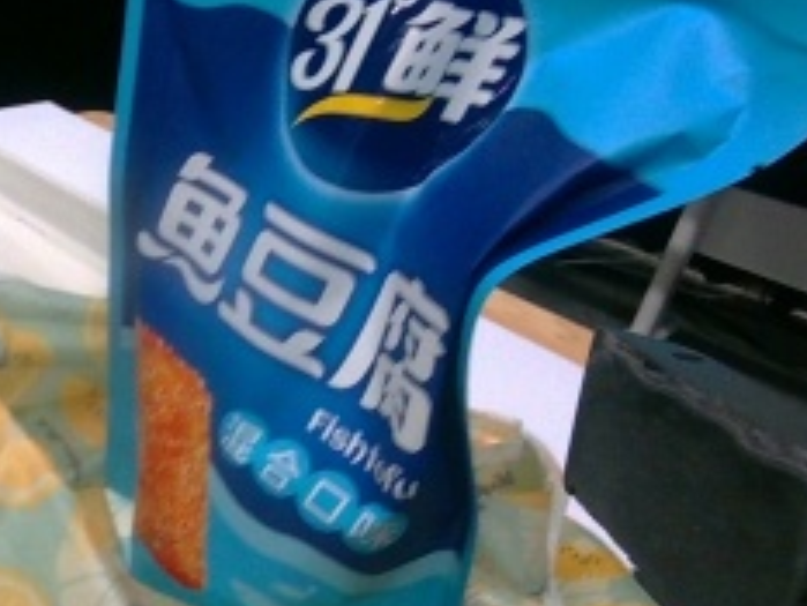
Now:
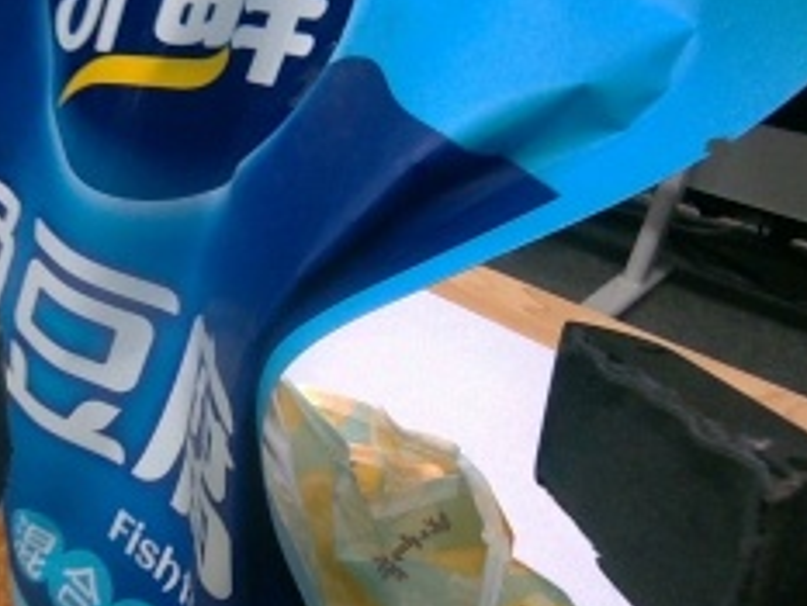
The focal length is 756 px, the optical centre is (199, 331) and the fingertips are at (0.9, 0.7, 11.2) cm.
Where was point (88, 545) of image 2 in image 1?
[289, 435]
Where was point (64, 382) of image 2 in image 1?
[283, 317]
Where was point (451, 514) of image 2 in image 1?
[516, 472]
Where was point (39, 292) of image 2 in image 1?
[269, 253]
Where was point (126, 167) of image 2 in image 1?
[347, 169]
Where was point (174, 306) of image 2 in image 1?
[372, 266]
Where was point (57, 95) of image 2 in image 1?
[291, 118]
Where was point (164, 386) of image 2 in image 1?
[358, 322]
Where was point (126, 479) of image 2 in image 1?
[322, 388]
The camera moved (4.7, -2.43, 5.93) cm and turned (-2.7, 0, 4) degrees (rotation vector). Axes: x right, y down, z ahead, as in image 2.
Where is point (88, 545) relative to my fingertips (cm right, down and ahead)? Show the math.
Match in image 1: (289, 435)
Lens distortion: small
Corrected for the turn = (289, 435) rotated by (2.7, 0, -4) degrees = (294, 392)
Parallax in x = 294 − 88 = 206 px
Pixels from centre = 294 − 199 = 95 px
Depth = (focal length × move right − pixels from centre × move ahead) / parallax = (756 × 4.7 − 95 × 5.93) / 206 = (3553.2 − 563.35) / 206 = 2989.85 / 206 = 14.5 cm
Right of the camera = (x − centre x) × depth / focal length = (88 − 199) × 14.5 / 756 = -2.1 cm
Down from the camera = (y − centre y) × depth / focal length = (545 − 331) × 14.5 / 756 = 4.1 cm
Offset = (right, down, depth) − fingertips = (-2.1, 4.1, 14.5) − (0.9, 0.7, 11.2) = (-3.0, 3.4, 3.3) cm
Between the fingers? no
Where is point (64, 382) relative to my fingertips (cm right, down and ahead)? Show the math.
Match in image 1: (283, 317)
Lens distortion: small
Corrected for the turn = (283, 317) rotated by (2.7, 0, -4) degrees = (281, 275)
Parallax in x = 281 − 64 = 217 px
Pixels from centre = 281 − 199 = 82 px
Depth = (focal length × move right − pixels from centre × move ahead) / parallax = (756 × 4.7 − 82 × 5.93) / 217 = (3553.2 − 486.26) / 217 = 3066.94 / 217 = 14.1 cm
Right of the camera = (x − centre x) × depth / focal length = (64 − 199) × 14.1 / 756 = -2.5 cm
Down from the camera = (y − centre y) × depth / focal length = (382 − 331) × 14.1 / 756 = 1.0 cm
Offset = (right, down, depth) − fingertips = (-2.5, 1.0, 14.1) − (0.9, 0.7, 11.2) = (-3.4, 0.3, 2.9) cm
Between the fingers? no
